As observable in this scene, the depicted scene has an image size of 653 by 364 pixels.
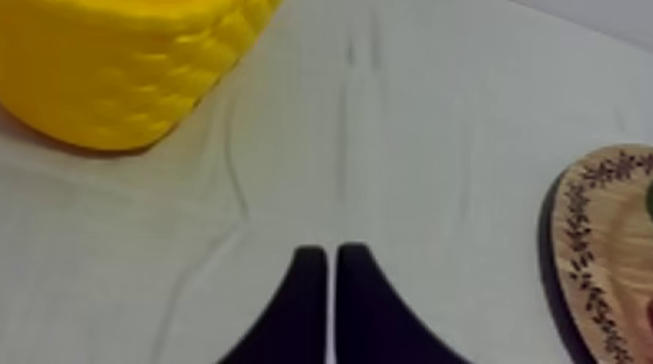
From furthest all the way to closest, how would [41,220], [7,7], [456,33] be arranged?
[456,33] > [41,220] > [7,7]

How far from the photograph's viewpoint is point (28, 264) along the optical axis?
0.305 meters

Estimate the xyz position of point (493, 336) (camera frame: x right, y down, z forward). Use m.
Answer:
(0.096, 0.090, 0.352)

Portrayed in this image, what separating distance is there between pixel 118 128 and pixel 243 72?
14.0cm

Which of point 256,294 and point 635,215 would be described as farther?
point 635,215

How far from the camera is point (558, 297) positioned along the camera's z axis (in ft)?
1.269

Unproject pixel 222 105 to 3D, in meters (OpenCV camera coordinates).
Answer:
(-0.072, -0.053, 0.436)

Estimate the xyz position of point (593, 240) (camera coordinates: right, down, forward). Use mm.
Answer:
(190, 43, 425)

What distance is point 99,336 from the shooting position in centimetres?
28.9

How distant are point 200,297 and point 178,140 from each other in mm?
121

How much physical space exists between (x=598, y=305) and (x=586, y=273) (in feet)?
0.089

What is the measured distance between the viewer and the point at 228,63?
39.1cm

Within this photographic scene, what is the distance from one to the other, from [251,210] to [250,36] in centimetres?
11.1

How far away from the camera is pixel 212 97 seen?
439mm

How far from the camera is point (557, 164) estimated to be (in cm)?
49.1

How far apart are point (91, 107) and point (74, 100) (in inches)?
0.40

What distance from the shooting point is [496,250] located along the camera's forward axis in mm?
404

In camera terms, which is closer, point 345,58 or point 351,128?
point 351,128

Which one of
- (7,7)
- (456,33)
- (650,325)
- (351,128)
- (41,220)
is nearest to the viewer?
(7,7)

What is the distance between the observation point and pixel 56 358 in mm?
273

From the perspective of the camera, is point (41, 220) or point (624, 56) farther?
point (624, 56)

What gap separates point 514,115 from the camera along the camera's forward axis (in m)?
0.525

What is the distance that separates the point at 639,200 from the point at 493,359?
0.751ft
